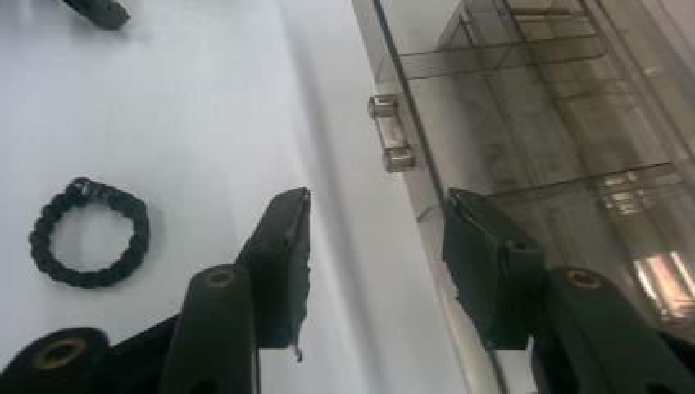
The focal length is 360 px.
<question>0.1 m — is the drawer handle located at x=390, y=132 closer than that to the camera?
a) No
b) Yes</question>
<answer>a</answer>
<question>How far is the spot at x=27, y=81 from me, looking through this camera?
a) 0.211 m
b) 0.464 m</question>
<answer>a</answer>
<question>distance from camera to the spot at x=18, y=286?
a) 0.173 m
b) 0.106 m</question>
<answer>a</answer>
<question>The drawer handle located at x=390, y=132 from the spot at x=489, y=27, distance?
a) 0.202 m
b) 0.314 m
c) 0.130 m
d) 0.084 m</question>
<answer>c</answer>
<question>Pick the nearer of the spot at x=469, y=128 and the spot at x=264, y=232.
a) the spot at x=469, y=128
b) the spot at x=264, y=232</question>
<answer>b</answer>
